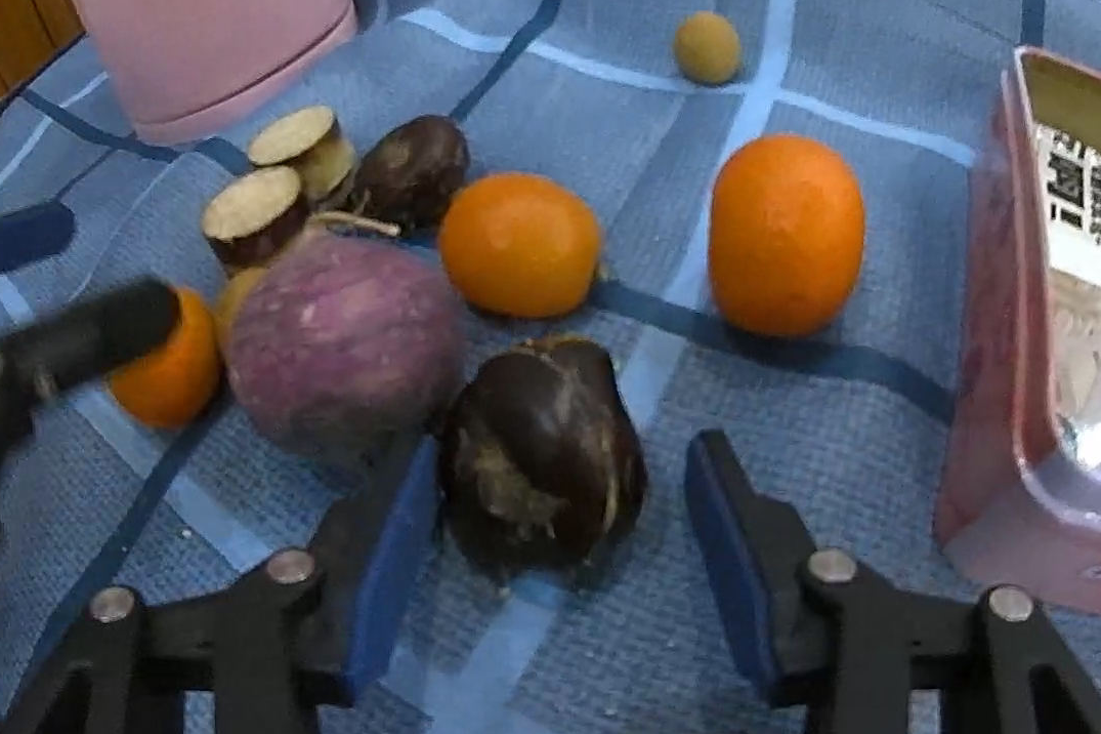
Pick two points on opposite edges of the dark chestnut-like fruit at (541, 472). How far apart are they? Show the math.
Physical span ≈ 4.1 cm
Edges: (516, 345), (561, 572)
Span in the image = √((561 - 516)² + (572 - 345)²) = 231 px
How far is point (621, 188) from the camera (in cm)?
18.9
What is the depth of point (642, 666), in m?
0.101
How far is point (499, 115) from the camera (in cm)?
22.1
